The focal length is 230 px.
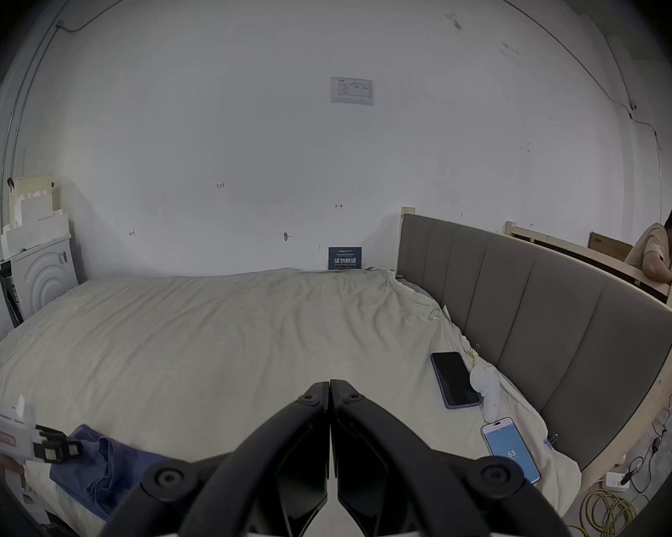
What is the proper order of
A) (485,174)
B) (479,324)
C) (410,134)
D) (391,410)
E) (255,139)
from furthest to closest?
(485,174)
(410,134)
(255,139)
(479,324)
(391,410)

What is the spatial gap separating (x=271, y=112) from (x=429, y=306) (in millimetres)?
1150

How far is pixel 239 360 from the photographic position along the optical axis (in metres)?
0.496

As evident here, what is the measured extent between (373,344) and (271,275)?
685 millimetres

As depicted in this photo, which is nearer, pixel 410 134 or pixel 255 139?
pixel 255 139

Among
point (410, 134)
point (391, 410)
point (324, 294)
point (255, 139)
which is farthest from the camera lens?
point (410, 134)

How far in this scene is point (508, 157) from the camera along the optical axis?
115.6cm

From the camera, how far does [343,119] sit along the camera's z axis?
1.032 metres

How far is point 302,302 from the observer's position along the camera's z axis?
2.647 feet

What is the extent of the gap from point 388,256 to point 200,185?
110.5cm

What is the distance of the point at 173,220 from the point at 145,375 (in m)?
0.967

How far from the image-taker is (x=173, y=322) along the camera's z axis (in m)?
0.623

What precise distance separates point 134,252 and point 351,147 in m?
1.424

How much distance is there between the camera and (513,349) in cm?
37.9

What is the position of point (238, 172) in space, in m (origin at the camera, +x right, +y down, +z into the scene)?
(-0.495, -0.497, 1.049)

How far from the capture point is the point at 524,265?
1.234 ft

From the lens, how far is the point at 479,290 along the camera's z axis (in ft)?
1.708

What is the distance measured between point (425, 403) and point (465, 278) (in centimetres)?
36.8

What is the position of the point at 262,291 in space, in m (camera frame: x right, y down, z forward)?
(-0.298, 0.092, 0.900)

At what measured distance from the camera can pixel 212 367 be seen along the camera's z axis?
0.460 m

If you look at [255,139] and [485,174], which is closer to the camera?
[255,139]

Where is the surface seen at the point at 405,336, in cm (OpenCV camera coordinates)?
(18.8, 18.3, 58.9)

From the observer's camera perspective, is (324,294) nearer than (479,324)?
No
